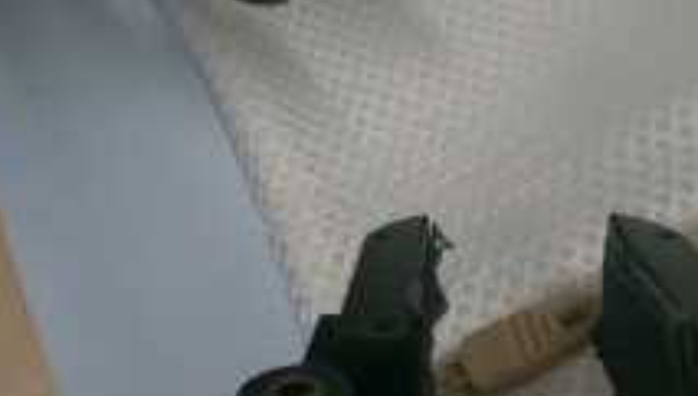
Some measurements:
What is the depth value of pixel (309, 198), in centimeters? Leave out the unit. 14.8
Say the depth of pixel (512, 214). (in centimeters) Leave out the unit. 13.3
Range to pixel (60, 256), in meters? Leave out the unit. 0.170
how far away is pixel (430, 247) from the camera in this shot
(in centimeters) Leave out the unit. 9.6
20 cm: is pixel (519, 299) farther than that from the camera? No
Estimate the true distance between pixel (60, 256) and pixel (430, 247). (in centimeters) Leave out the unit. 10.5
